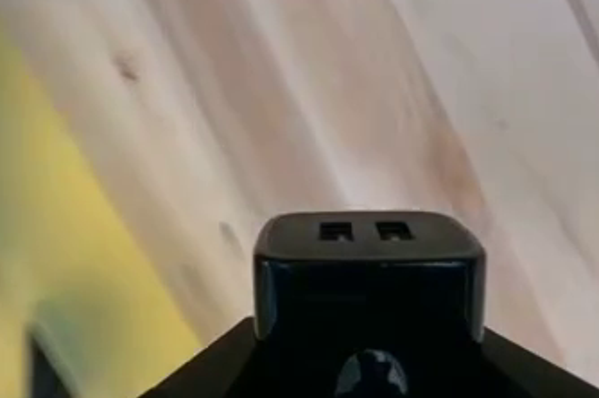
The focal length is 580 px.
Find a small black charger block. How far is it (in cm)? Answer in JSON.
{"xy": [370, 275], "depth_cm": 7.3}
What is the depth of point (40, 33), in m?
0.238
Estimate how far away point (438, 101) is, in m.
0.184
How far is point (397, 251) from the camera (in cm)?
7.7
